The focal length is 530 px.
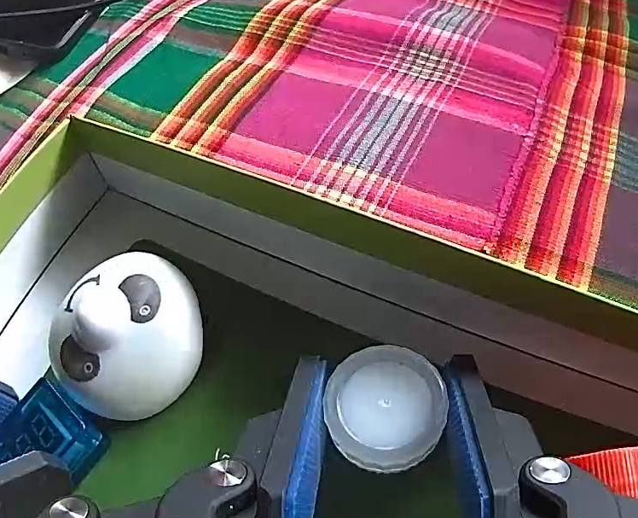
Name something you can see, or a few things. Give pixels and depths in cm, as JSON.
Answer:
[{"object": "red ribbed cap", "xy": [619, 471], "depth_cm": 8.5}, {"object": "small round whitish cap", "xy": [386, 407], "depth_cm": 10.8}]

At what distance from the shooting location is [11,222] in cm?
14.0

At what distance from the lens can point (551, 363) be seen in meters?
0.117

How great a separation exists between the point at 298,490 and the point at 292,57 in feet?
0.565

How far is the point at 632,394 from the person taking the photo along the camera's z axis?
0.109 metres

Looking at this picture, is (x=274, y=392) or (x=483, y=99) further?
(x=483, y=99)

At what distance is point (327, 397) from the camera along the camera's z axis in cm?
11.1

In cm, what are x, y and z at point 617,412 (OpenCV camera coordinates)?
(7.4, 4.0, 11.2)

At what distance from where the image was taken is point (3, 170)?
0.192m

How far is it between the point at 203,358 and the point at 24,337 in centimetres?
6.3

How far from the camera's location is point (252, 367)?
5.32 inches

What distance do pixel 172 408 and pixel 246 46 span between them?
0.152 meters

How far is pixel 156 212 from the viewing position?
6.37 inches

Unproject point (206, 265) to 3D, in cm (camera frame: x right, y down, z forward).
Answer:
(-3.3, 0.2, 15.2)

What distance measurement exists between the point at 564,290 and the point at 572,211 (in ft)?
0.204

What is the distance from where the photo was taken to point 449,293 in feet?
0.387

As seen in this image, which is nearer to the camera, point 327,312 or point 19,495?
point 19,495

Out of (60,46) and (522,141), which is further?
(60,46)
